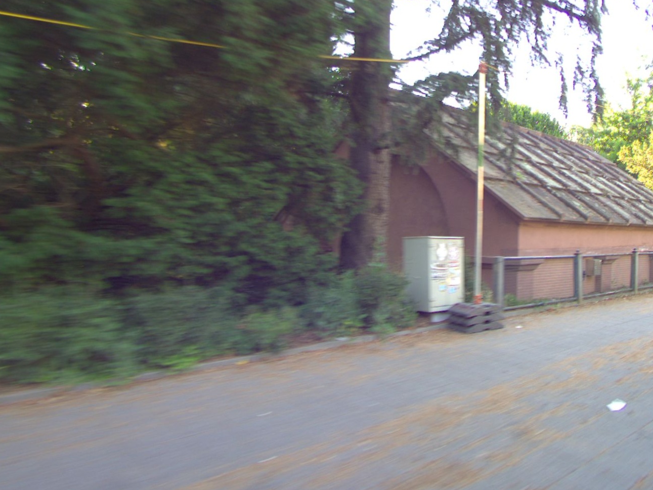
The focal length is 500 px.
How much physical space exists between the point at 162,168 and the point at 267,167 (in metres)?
1.45

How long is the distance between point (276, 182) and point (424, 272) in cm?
235

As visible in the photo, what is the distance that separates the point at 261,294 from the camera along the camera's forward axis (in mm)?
6815

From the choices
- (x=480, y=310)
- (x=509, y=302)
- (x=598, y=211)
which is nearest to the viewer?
(x=480, y=310)

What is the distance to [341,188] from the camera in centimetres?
680

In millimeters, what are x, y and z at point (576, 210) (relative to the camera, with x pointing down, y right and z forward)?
(-737, 5669, 10816)

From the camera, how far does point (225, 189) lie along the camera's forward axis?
5551mm

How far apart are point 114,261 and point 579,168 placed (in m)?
14.1

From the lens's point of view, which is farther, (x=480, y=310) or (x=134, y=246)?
(x=480, y=310)

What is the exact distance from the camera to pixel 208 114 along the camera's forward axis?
718cm

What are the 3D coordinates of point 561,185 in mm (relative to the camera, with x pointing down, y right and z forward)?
(-1469, 5962, 12179)

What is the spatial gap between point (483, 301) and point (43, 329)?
574cm

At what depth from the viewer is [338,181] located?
7.02 meters

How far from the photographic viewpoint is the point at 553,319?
7.31 metres

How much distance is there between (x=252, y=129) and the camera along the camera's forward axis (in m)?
5.71

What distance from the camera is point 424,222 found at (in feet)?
40.2

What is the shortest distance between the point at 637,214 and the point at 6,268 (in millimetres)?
14142

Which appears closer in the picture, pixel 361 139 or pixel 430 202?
pixel 361 139

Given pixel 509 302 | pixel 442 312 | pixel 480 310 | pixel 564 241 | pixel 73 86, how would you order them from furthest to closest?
1. pixel 564 241
2. pixel 509 302
3. pixel 442 312
4. pixel 480 310
5. pixel 73 86

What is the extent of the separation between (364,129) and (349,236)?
6.64 ft

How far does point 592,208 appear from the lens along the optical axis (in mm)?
11557

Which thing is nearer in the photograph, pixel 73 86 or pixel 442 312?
pixel 73 86

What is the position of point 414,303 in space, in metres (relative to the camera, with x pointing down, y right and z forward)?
(0.80, 1.26, 7.04)
